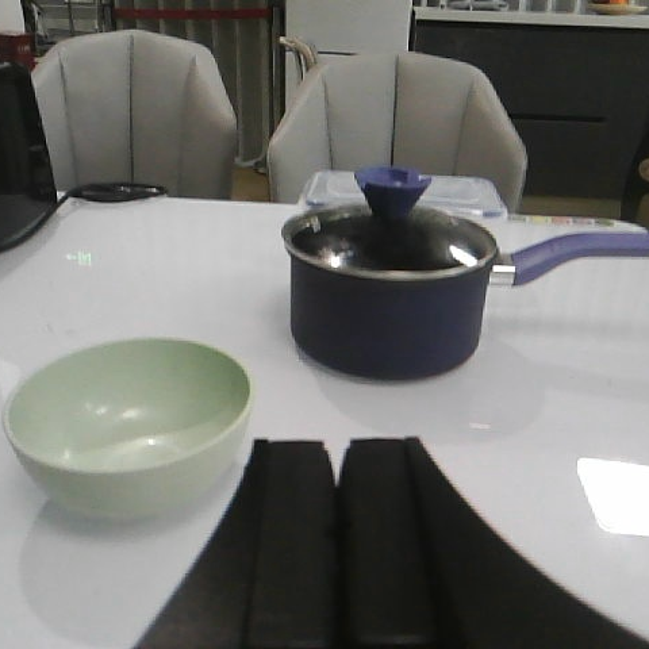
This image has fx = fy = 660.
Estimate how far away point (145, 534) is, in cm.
36.9
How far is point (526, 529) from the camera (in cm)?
38.0
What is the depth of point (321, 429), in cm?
46.0
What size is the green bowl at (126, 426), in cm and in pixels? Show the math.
Actual size ≈ 13.3 cm
Edge pixels: (19, 458), (251, 397)
Size in pixels = √((251 − 19)² + (458 − 397)²) = 240 px
